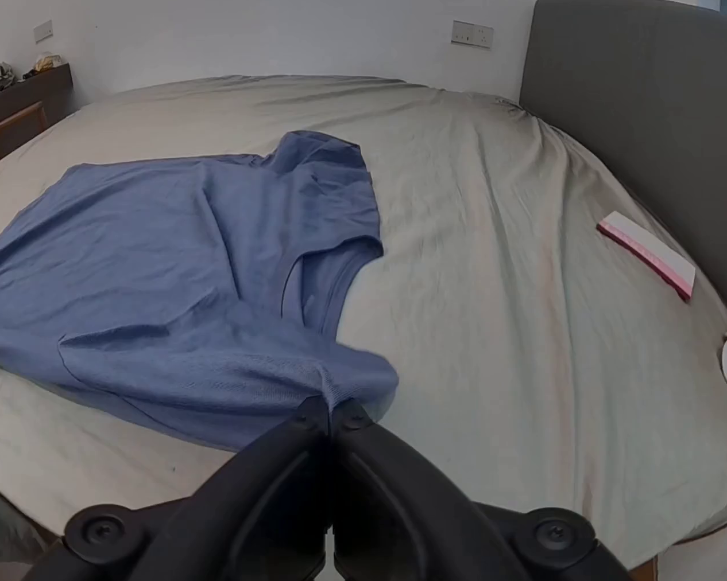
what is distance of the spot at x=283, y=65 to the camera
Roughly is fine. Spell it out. One hundred eleven centimetres
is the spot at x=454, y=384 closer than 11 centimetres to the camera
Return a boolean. False
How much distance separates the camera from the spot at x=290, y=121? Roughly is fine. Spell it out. Sixty-eight centimetres
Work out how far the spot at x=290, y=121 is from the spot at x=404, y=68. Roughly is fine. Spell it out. Seventy-seven centimetres
